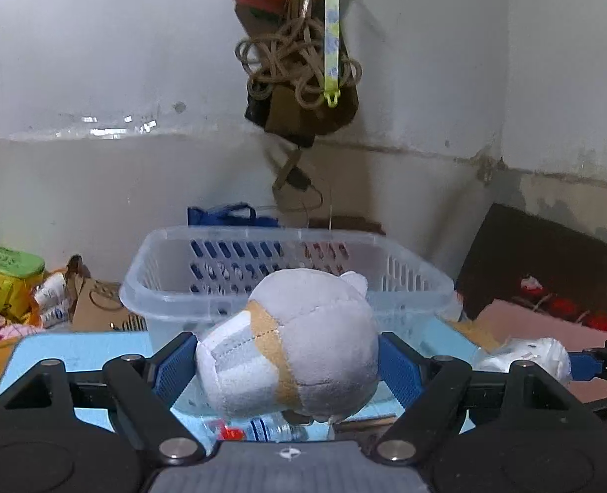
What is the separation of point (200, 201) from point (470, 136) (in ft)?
3.22

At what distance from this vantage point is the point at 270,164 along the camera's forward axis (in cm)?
104.9

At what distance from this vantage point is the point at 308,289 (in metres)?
0.14

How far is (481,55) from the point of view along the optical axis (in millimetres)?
1153

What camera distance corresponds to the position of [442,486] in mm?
47

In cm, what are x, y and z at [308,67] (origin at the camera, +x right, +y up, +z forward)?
(1.4, 40.0, 75.6)

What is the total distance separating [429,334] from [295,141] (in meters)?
0.63

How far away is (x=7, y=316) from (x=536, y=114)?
182.8 cm

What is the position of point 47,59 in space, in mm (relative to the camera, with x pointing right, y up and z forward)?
(-704, 531, 743)

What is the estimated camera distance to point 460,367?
0.10 metres

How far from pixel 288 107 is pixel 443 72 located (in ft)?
2.27

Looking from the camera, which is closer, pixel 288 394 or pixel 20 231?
pixel 288 394

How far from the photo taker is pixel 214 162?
1.00m

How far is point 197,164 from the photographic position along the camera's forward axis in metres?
0.98

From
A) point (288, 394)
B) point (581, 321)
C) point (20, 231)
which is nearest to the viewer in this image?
point (288, 394)

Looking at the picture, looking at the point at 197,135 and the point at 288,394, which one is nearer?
the point at 288,394

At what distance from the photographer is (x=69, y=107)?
812 millimetres

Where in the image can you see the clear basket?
[168, 279]
